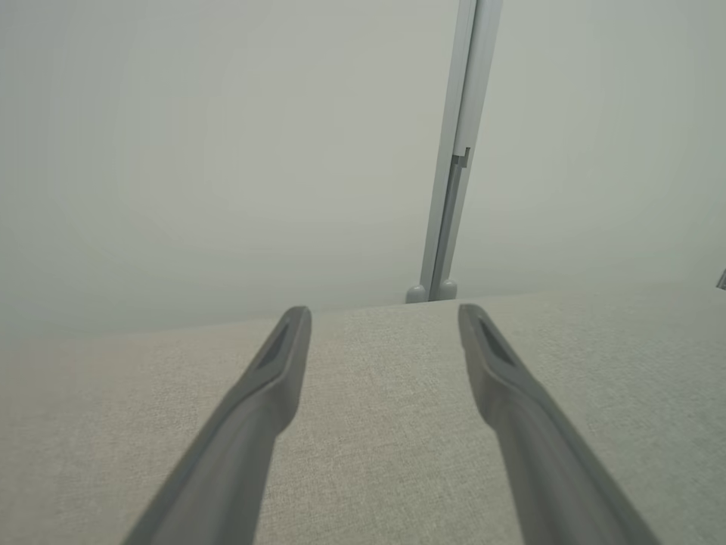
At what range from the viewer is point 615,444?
0.757 feet

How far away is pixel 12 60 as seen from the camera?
43.7 centimetres

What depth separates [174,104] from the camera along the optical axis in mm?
504

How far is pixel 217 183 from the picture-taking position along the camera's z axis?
559 millimetres

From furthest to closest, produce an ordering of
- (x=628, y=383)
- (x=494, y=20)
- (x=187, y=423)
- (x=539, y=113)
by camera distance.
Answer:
(x=539, y=113) → (x=494, y=20) → (x=628, y=383) → (x=187, y=423)

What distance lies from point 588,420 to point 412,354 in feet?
0.474

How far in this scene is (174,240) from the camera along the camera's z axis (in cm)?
57.5

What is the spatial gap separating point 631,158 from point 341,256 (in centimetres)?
64.6

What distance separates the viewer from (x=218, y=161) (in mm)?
548

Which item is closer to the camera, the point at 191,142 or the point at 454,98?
the point at 191,142

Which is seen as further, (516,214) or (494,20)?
(516,214)

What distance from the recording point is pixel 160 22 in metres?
0.463

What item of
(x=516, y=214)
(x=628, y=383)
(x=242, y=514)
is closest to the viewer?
(x=242, y=514)

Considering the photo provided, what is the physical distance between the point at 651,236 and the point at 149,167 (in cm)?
106.2

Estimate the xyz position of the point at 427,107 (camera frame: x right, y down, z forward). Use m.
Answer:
(0.104, -0.264, 0.594)

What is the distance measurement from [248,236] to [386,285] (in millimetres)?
267

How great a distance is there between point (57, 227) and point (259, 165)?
283 mm

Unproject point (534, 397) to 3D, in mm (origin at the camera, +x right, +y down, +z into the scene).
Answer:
(34, 25, 70)

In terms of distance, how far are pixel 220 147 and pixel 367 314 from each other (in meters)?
0.333

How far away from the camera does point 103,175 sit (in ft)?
1.688

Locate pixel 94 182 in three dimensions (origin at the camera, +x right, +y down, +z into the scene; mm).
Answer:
(-356, -120, 514)

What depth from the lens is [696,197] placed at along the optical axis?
83.7cm

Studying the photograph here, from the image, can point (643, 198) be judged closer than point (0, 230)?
No
